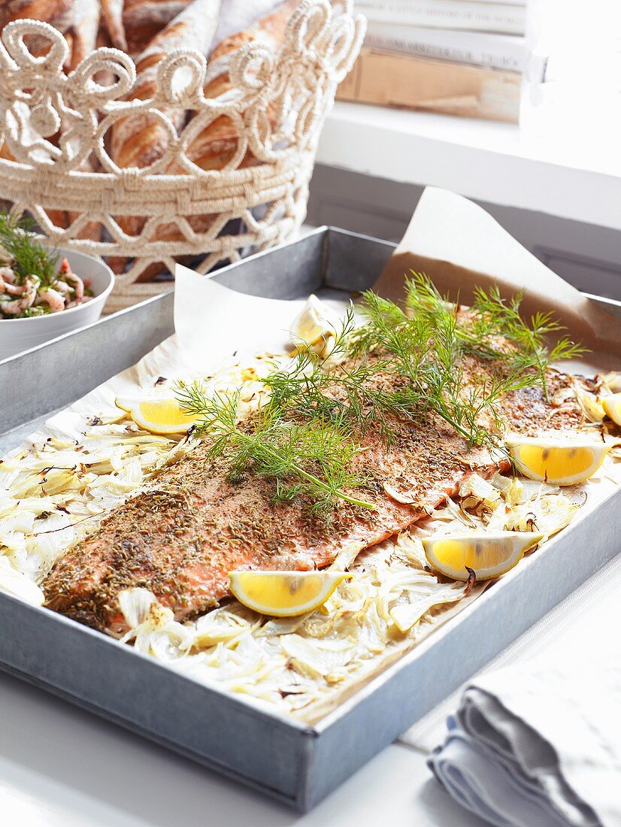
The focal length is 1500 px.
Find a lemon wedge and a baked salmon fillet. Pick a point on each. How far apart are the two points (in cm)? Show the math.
Lemon wedge: pixel (284, 590), depth ≈ 90.5 cm
Baked salmon fillet: pixel (263, 527), depth ≈ 95.7 cm
Gap in the image plane ≈ 3.7 cm
Depth gap = 95.7 - 90.5 = 5.2 cm
Straight-line distance = sqrt(gap in the image plane^2 + depth gap^2) = sqrt(3.7^2 + 5.2^2) = 6.4 cm
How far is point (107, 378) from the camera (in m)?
1.200
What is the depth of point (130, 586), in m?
0.901
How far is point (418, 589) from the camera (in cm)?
94.7
